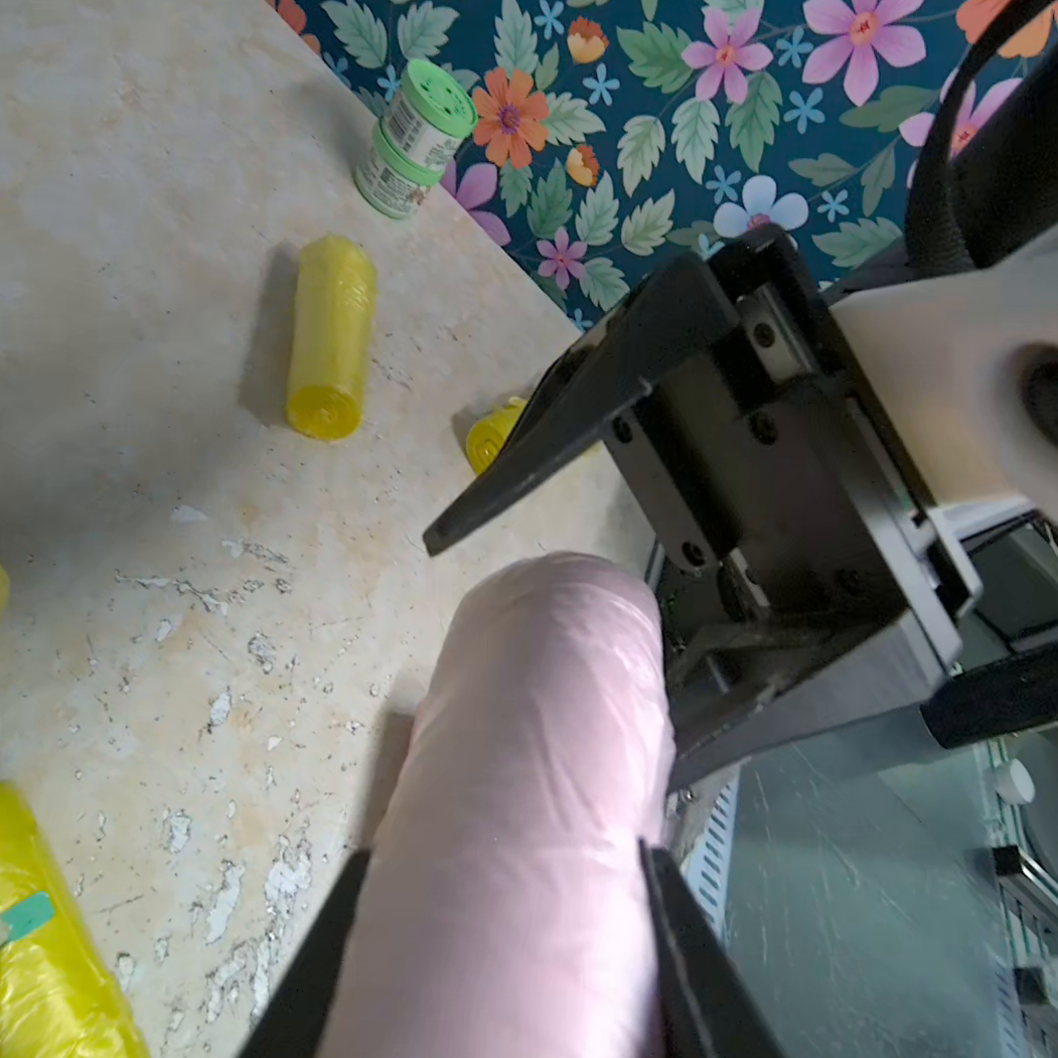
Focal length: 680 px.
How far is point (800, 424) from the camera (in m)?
0.144
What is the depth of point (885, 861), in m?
0.606
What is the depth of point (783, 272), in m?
0.147
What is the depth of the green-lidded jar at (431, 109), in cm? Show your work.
Physical size ~ 7.8 cm
Opposite edges: (402, 154), (453, 78)
Apparent size = sqrt((453 - 402)**2 + (154 - 78)**2) = 92 px
Depth = focal length * physical size / apparent size = 680 * 7.8 / 92 = 57.7 cm
